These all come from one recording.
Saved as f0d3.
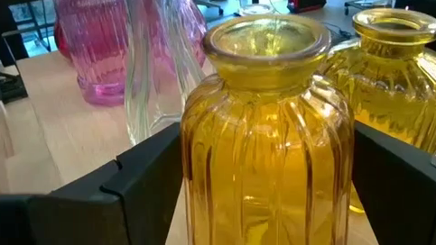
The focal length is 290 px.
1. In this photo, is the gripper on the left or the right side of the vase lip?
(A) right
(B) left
B
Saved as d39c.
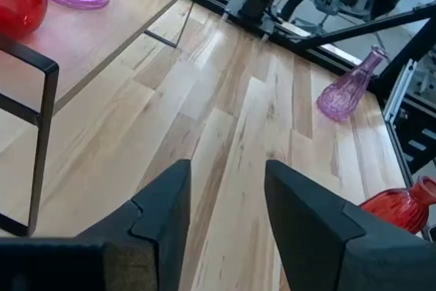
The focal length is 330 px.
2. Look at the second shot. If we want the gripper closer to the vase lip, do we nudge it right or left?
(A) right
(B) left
A
